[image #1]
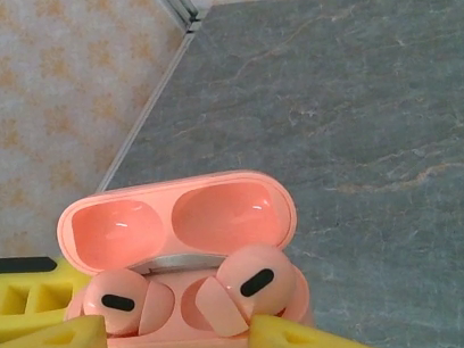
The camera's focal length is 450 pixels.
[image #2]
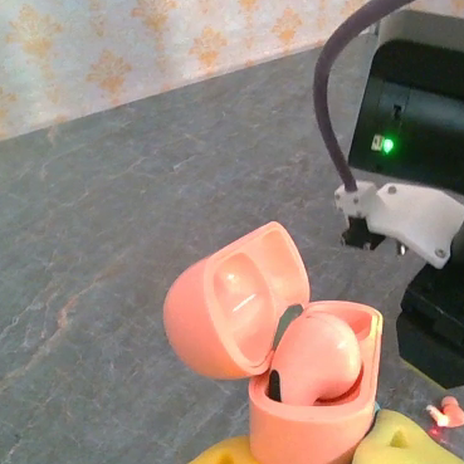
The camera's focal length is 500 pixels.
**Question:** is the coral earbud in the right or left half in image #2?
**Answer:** Right.

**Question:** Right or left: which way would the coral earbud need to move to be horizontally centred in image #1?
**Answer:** Right.

